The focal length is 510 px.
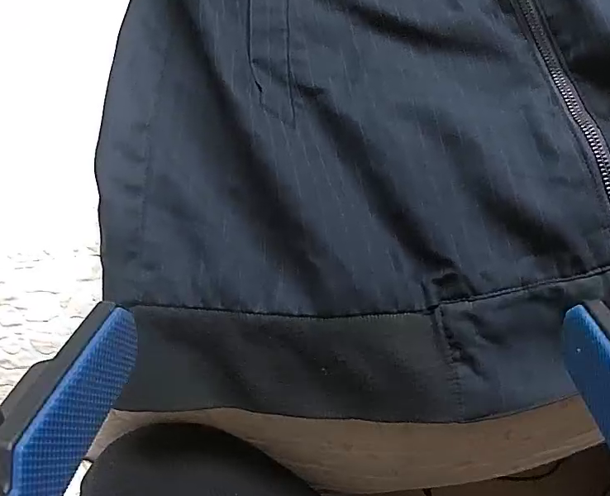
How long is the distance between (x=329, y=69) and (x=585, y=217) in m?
0.141

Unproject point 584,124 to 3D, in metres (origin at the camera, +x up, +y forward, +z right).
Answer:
(0.055, 0.210, 0.133)

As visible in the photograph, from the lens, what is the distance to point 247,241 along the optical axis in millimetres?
225

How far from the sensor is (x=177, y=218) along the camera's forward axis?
23.4cm

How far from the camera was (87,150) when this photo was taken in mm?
277

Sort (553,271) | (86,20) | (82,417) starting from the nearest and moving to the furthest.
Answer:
(82,417) → (553,271) → (86,20)

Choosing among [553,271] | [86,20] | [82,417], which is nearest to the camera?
[82,417]

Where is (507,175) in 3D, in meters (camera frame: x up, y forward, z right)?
(0.030, 0.210, 0.089)

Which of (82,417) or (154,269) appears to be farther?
(154,269)

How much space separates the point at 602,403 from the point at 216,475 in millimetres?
194

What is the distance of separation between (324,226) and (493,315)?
0.267ft

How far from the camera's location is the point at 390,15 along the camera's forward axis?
0.243m

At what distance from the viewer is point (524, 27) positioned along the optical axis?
8.98 inches

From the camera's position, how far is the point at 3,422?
0.244 feet

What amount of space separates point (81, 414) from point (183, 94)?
19.8 cm

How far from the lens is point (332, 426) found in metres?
0.239

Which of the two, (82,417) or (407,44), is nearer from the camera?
(82,417)

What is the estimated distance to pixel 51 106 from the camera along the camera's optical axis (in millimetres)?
291

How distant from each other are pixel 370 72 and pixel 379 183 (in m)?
0.060

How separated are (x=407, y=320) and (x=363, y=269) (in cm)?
2.8

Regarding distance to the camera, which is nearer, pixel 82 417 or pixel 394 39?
pixel 82 417

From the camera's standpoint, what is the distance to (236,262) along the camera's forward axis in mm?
224

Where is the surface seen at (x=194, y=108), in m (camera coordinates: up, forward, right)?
(0.070, 0.250, -0.058)
